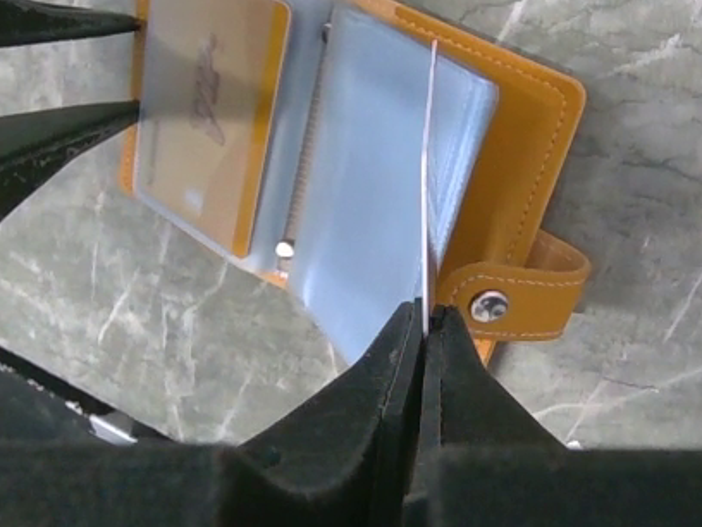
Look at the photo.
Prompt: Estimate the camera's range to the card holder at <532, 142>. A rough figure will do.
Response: It's about 7 in away.

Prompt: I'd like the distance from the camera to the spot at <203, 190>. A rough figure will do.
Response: Roughly 10 in.

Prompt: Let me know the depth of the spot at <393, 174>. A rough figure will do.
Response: I'd estimate 7 in.

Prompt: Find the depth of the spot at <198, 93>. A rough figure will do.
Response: 10 in.

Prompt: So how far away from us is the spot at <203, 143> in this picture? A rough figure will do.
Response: It's about 10 in away.

